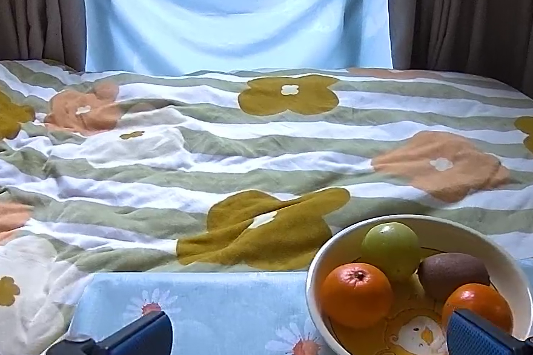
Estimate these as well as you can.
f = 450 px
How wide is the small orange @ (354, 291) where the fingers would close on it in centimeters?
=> Best guess: 5.9 cm.
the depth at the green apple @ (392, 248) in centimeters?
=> It's roughly 39.3 cm from the lens.
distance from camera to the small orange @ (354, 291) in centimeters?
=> Depth: 35.6 cm.
